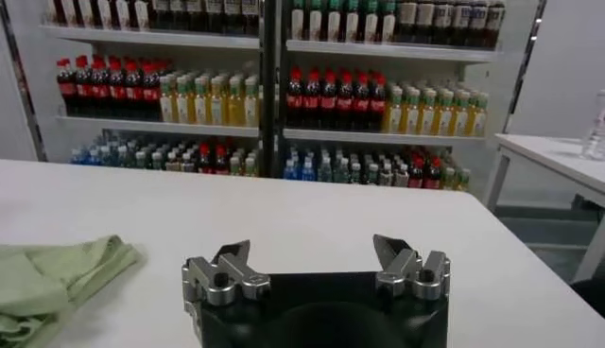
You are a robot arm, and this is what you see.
So how far away from us is the surface at <130, 320> in this picture?
a. 0.19 meters
b. 0.33 meters
=> b.
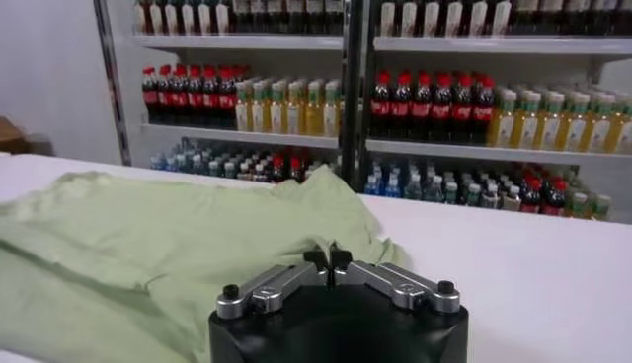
So how far away from us is the surface at <572, 121> in this picture?
a. 1.83 meters
b. 0.65 meters
c. 1.09 meters
=> c.
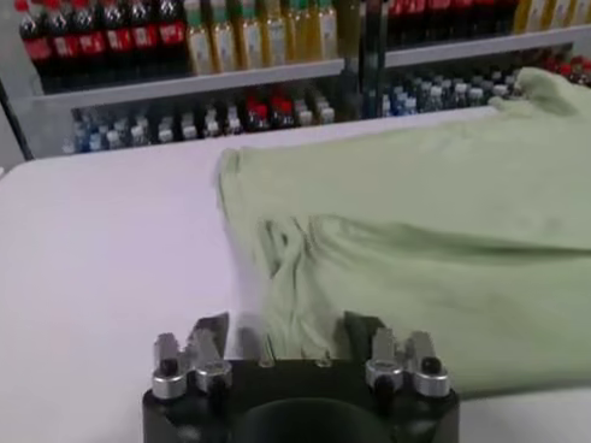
So how far away from us is the surface at <497, 249> in this picture?
a. 0.63 meters
b. 0.30 meters
=> b.
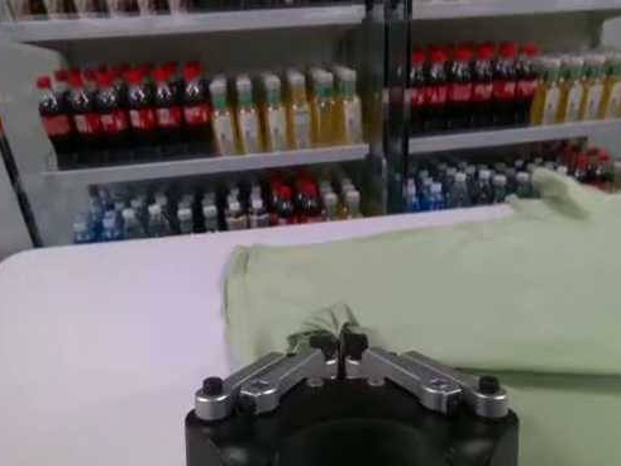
So how far away from us is the surface at <393, 107> in this picture?
a. 1.11 meters
b. 1.79 meters
=> a.
